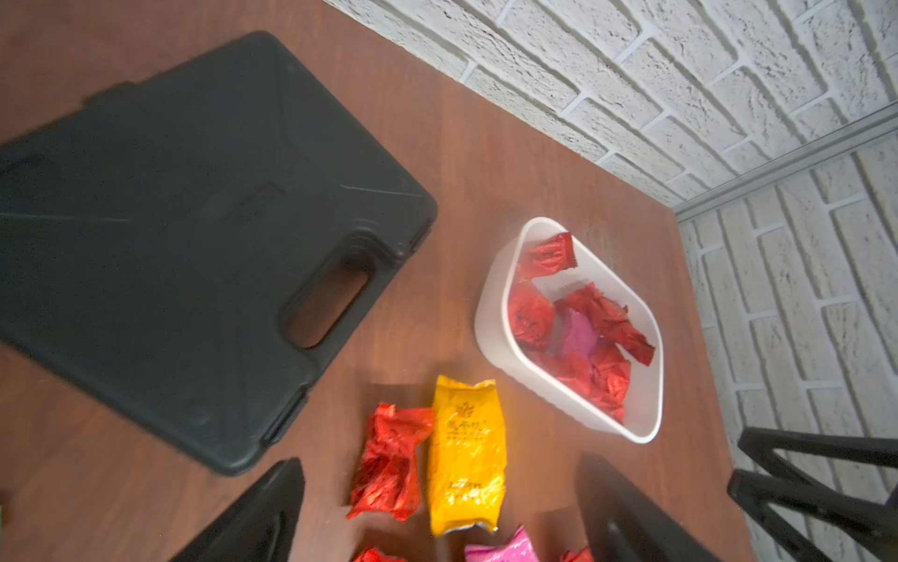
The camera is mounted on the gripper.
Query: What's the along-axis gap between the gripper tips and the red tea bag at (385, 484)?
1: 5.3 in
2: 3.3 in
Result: 2
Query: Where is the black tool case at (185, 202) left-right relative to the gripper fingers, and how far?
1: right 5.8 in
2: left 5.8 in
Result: 2
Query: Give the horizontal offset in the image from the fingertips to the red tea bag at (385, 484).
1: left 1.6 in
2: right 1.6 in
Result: 1
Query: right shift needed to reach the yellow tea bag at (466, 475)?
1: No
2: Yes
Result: 2
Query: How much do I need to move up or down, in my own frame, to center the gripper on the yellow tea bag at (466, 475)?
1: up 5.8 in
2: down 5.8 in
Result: 2
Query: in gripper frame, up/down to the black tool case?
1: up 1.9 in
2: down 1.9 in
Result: 1
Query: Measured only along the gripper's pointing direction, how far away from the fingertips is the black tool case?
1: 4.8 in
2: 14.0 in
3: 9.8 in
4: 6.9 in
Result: 1
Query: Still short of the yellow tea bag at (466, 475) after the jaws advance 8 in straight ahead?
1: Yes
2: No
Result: 2
